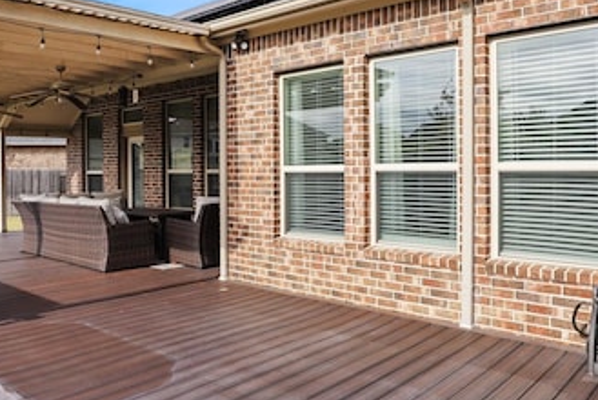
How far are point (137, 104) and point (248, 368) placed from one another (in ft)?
22.7

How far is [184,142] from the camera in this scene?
8.94 m

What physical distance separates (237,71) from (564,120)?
341cm

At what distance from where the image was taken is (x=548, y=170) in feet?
14.7

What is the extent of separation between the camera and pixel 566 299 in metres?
4.37

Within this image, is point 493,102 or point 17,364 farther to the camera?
point 493,102

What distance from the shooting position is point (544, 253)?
4593 millimetres

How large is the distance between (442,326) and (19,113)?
867cm

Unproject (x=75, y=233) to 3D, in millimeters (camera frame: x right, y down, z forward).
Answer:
(-3137, 474, 7422)

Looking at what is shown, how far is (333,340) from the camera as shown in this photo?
4.42 metres

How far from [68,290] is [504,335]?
4.36 metres

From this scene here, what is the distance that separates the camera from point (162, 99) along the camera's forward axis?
8986mm

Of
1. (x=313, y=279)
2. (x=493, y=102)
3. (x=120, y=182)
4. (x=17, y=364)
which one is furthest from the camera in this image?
(x=120, y=182)

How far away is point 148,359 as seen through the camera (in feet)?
12.8

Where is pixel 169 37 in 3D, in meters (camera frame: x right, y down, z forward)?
(-1.43, -1.80, 5.87)

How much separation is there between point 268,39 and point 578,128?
314 cm

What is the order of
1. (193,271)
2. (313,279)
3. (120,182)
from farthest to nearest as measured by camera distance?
(120,182), (193,271), (313,279)

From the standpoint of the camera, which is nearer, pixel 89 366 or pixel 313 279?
pixel 89 366

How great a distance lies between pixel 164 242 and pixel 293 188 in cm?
267

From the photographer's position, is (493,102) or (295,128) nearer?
(493,102)

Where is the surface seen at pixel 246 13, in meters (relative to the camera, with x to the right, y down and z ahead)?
(-0.58, -2.01, 5.81)

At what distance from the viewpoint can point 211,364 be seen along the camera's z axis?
12.6ft

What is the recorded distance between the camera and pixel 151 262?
752cm
